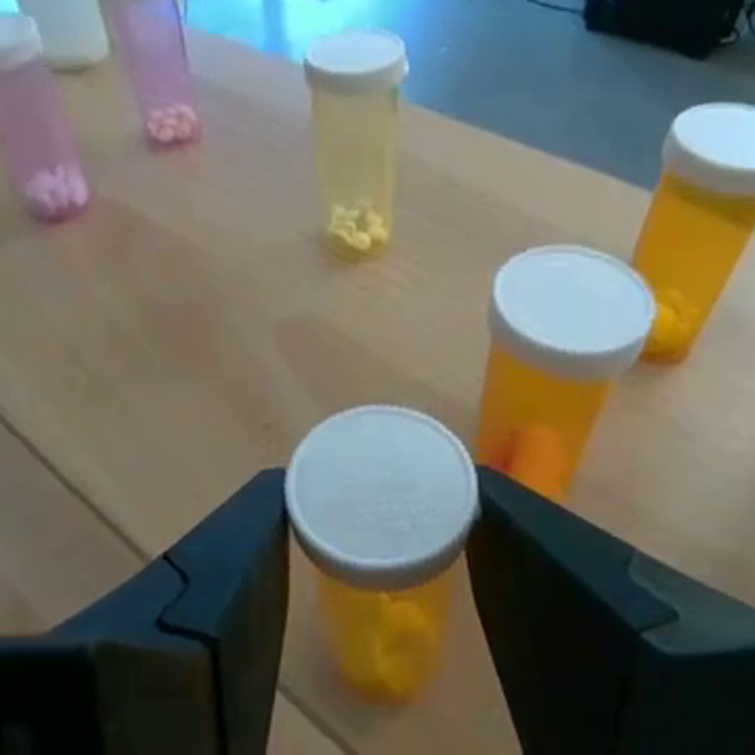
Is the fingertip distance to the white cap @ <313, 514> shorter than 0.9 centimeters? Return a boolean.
False
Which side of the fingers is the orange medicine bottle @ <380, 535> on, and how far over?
0.3 centimeters to the left or so.
